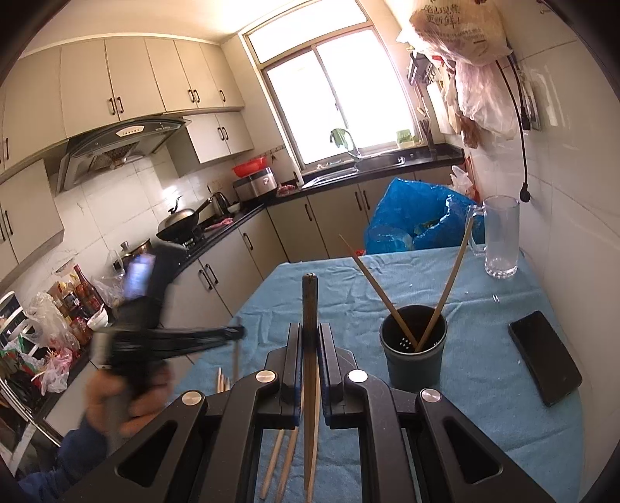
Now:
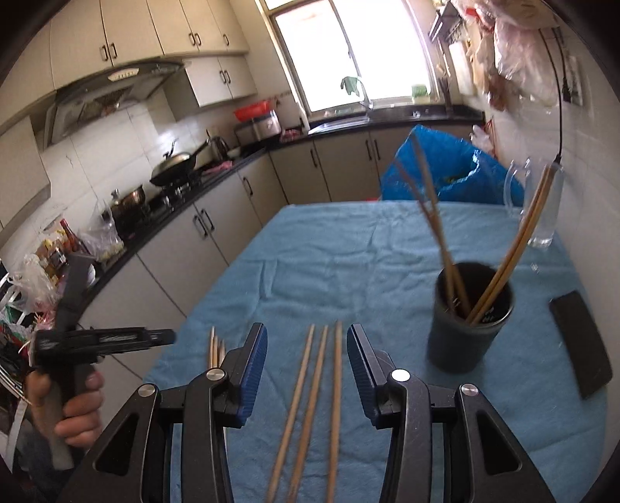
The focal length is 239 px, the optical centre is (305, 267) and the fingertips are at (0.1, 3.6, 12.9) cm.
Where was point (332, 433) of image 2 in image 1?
[313, 442]
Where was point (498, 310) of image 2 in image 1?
[436, 337]
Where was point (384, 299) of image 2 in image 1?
[357, 340]
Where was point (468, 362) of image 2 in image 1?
[421, 383]
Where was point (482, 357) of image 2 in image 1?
[436, 380]
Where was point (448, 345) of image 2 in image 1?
[401, 373]
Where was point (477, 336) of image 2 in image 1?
[422, 361]
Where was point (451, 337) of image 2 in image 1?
[402, 366]
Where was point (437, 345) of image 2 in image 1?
[393, 373]
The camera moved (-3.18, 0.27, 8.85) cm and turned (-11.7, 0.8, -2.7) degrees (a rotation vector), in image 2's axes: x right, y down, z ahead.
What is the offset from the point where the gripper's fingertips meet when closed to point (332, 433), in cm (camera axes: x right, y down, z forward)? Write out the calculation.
Match in image 1: (313, 442)
Lens distortion: too large to triangulate
Depth by eye ≈ 20.1 cm
Right of the camera ≈ 2.8 cm
Down from the camera ≈ 17.1 cm
Offset = (right, down, depth) − fingertips = (2.8, 17.1, 20.1) − (0.1, 3.6, 12.9) = (2.7, 13.5, 7.2) cm
Would the fingertips close on that exact spot? no
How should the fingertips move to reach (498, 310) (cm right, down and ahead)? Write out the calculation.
Match in image 1: (436, 337)
Lens distortion: too large to triangulate
Depth by eye ≈ 16.6 cm
Right of the camera ≈ 18.1 cm
Down from the camera ≈ 4.0 cm
Offset = (right, down, depth) − fingertips = (18.1, 4.0, 16.6) − (0.1, 3.6, 12.9) = (18.0, 0.4, 3.7) cm
Would the fingertips close on that exact spot? no
